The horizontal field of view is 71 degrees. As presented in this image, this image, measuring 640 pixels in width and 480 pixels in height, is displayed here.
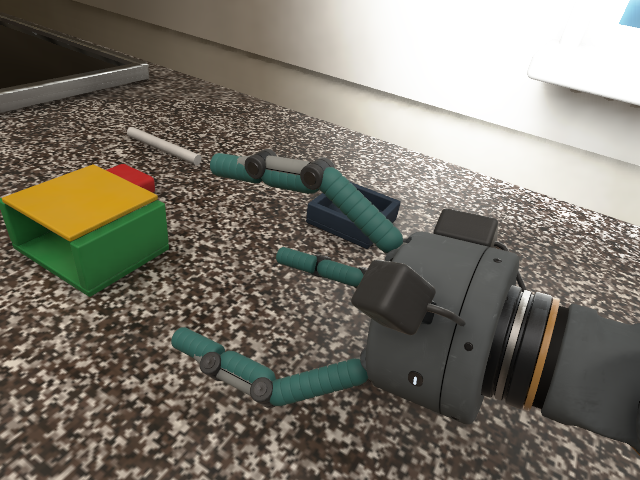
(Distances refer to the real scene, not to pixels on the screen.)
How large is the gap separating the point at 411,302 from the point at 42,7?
178.1cm

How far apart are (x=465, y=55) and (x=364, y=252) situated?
543 millimetres

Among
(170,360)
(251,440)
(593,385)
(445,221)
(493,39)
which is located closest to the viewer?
(593,385)

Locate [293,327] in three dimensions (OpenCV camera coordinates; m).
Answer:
(-0.025, 0.083, 0.426)

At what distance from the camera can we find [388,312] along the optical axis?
18.2 cm

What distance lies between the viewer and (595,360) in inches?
8.19

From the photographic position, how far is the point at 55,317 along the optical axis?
15.78 inches

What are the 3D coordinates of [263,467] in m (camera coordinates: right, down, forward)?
(-0.040, 0.159, 0.315)

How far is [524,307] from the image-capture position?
232 mm

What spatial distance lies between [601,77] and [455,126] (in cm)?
34.9

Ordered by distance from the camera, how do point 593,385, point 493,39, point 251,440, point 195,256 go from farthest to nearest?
1. point 493,39
2. point 195,256
3. point 251,440
4. point 593,385

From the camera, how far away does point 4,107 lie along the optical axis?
721 millimetres

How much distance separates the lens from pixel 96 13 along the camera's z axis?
1.358m

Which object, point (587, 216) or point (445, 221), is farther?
point (587, 216)

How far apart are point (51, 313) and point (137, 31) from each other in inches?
45.63

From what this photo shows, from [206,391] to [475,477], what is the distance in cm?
21.2

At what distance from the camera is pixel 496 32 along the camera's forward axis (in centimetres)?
82.1

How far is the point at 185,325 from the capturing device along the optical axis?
41.2cm

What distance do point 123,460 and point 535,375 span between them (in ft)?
0.881

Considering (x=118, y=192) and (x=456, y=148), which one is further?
(x=456, y=148)

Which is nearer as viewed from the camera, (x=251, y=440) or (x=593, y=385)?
(x=593, y=385)

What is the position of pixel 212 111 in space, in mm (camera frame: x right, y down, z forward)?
(-202, -241, 845)

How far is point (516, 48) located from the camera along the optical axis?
816 mm
